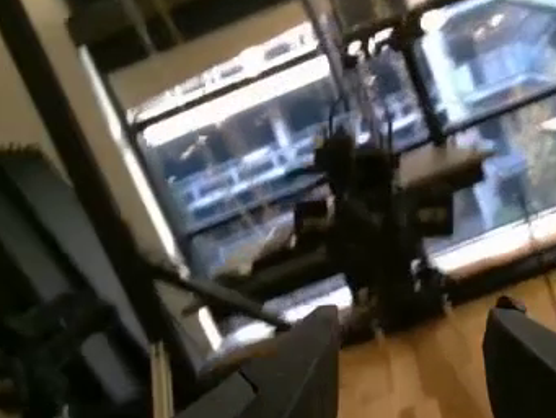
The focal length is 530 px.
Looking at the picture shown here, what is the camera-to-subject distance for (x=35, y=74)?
2.447ft

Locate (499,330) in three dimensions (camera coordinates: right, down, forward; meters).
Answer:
(0.039, 0.022, 0.088)

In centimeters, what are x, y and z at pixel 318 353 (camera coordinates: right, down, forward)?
(0.6, 2.2, 8.0)

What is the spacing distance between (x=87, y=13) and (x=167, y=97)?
2.345 ft

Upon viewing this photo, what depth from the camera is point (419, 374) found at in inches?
23.91

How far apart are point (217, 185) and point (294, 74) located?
985mm

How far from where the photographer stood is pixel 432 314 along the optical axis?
29.55 inches

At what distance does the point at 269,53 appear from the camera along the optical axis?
389.2 centimetres

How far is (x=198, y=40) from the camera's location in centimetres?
391.9

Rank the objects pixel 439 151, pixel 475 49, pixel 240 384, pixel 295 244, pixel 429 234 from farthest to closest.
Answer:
pixel 475 49 > pixel 439 151 > pixel 295 244 > pixel 429 234 > pixel 240 384

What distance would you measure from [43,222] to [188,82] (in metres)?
1.54

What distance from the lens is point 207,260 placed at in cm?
417.5

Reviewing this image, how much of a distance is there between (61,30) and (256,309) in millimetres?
3453

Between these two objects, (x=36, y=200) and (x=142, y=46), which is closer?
(x=36, y=200)

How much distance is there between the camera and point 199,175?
13.355ft

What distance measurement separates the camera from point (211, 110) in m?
3.96

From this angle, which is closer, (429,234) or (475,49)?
(429,234)

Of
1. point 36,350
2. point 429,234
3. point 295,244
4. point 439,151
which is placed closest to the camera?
point 429,234

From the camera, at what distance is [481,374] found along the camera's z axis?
1.792 feet

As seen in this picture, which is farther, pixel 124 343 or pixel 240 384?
pixel 124 343

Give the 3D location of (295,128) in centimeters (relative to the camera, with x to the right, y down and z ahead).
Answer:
(14.7, -58.3, 391.9)

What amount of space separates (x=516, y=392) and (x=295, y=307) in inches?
41.59

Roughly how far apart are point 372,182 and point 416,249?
6.98 inches
